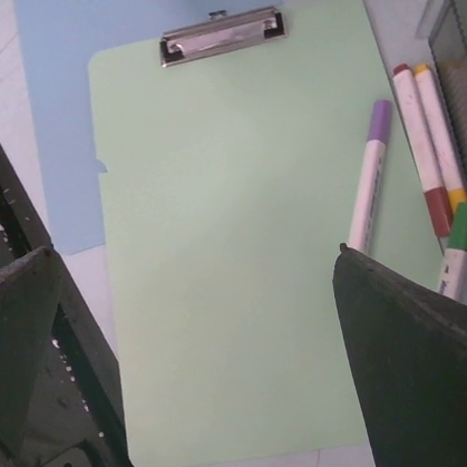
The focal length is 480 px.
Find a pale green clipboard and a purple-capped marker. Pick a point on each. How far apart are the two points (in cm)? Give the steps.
Pale green clipboard: at (230, 130), depth ≈ 35.3 cm
Purple-capped marker: at (378, 135), depth ≈ 32.3 cm
Gap across the image ≈ 9.8 cm
Depth gap = 35.3 − 32.3 = 3.0 cm
Total distance = √(gap across the image² + depth gap²) = √(9.8² + 3.0²) = 10.2 cm
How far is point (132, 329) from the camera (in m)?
0.327
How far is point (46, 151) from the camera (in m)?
0.379
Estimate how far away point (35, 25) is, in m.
0.417
